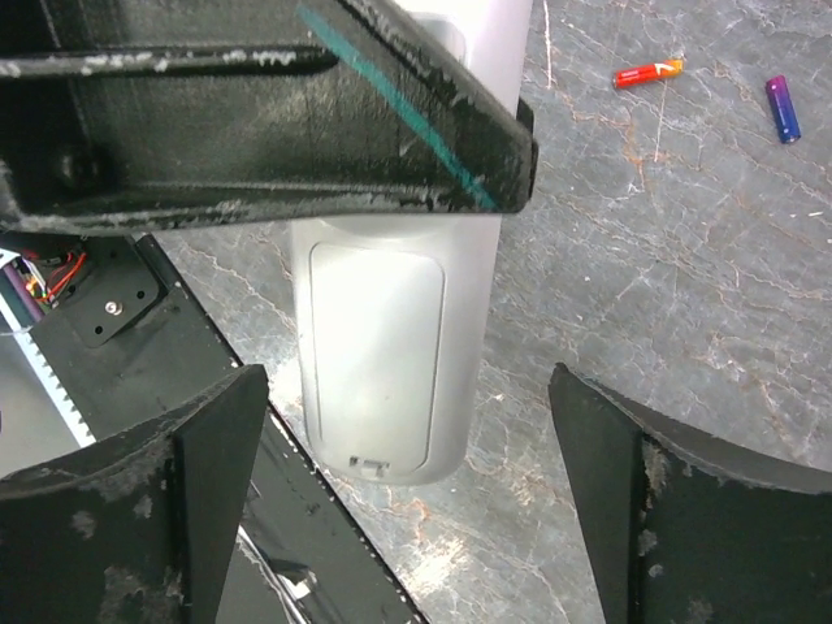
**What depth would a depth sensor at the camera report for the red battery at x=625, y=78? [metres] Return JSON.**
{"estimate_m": 0.340}

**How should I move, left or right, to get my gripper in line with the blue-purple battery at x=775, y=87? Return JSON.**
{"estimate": "right"}

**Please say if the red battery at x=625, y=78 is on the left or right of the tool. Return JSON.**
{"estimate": "right"}

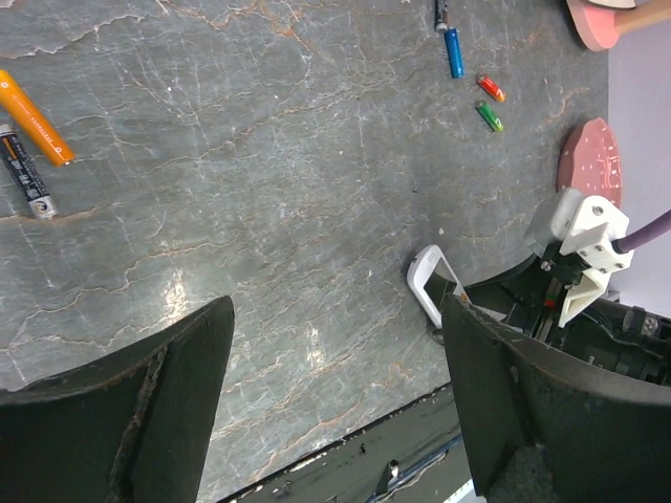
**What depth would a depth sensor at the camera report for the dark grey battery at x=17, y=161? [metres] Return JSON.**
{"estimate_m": 0.177}

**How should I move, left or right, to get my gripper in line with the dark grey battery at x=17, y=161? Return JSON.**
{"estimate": "left"}

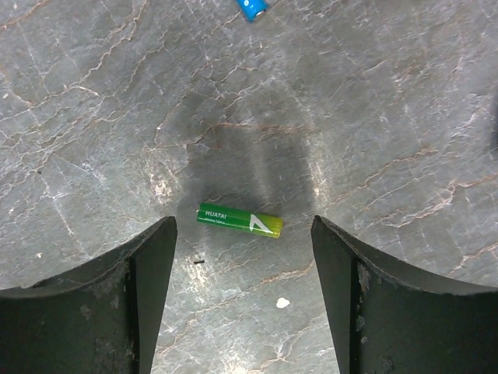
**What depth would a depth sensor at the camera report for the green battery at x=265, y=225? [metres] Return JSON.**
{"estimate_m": 0.152}

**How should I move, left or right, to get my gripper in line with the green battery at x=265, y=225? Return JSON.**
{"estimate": "right"}

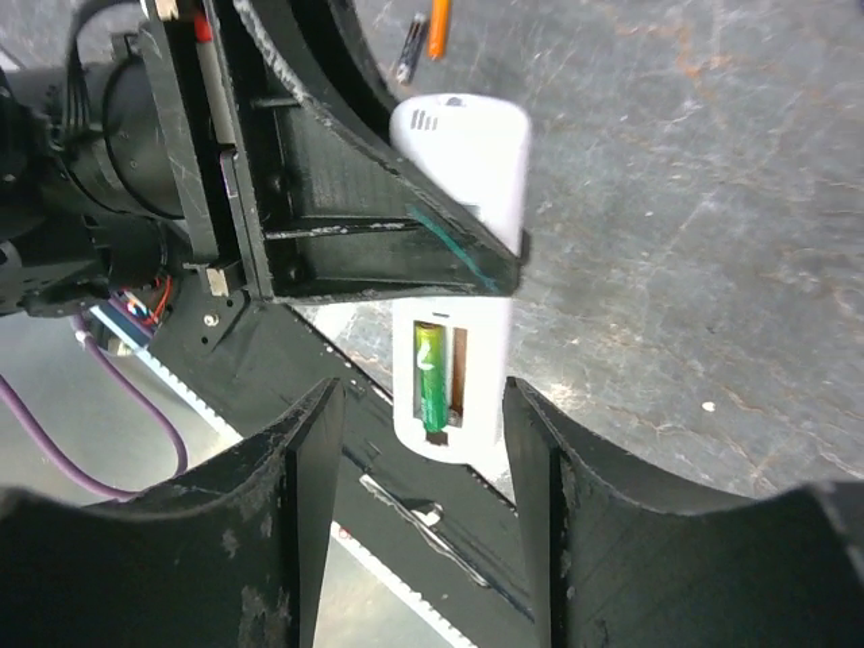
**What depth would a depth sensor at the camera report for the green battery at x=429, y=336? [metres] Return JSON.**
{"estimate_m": 0.192}

